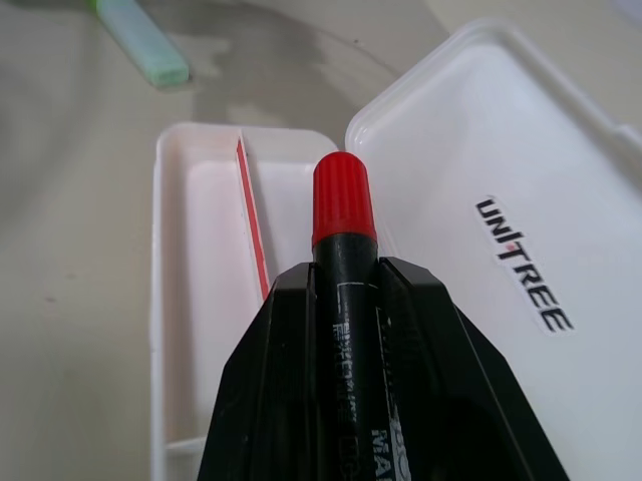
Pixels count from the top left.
From the camera, how far is the red marker at column 343, row 215 in inches? No need to be exact. Digits only.
Answer: 4
How far away from the viewer does the point at column 297, row 286 sit in inches? No need to be exact. Digits only.
Answer: 3
What distance is the point at column 141, row 20 from the camera at in inches? No need to be exact. Digits only.
Answer: 10
